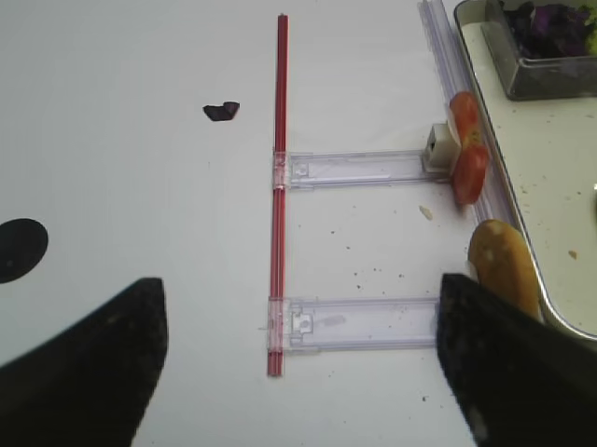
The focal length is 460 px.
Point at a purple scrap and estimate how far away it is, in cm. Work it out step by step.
Position in the image: (221, 110)
Edges: (205, 114), (237, 109)
Apparent span = √((237 − 205)² + (114 − 109)²) = 32 px
Physical span ≈ 3.2 cm
Depth = focal length × physical span / apparent span = 460 × 3.2 / 32 = 46.0 cm
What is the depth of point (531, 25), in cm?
43.6
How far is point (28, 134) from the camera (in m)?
0.456
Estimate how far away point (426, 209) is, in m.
0.379
